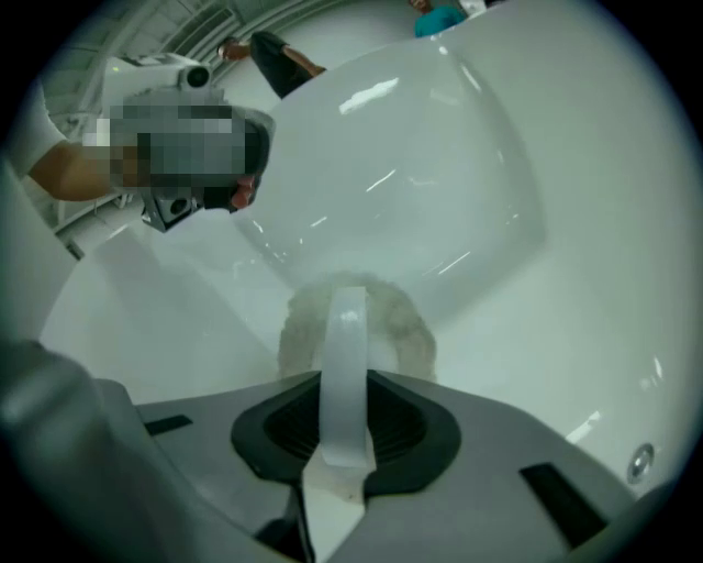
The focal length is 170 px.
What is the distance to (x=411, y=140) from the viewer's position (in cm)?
23.2

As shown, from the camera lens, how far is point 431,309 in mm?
278
